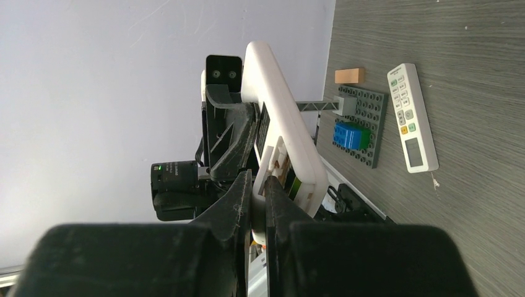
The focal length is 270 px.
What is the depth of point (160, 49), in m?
0.548
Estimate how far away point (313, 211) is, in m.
0.127
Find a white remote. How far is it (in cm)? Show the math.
Location: (403, 80)
Opposite edges: (399, 65), (424, 171)
Size in pixels = √((424 − 399)² + (171 − 65)²) = 109 px
Actual size ≈ 14.9 cm
Depth = focal length × actual size / size in pixels = 270 × 14.9 / 109 = 36.9 cm
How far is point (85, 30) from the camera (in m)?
0.498
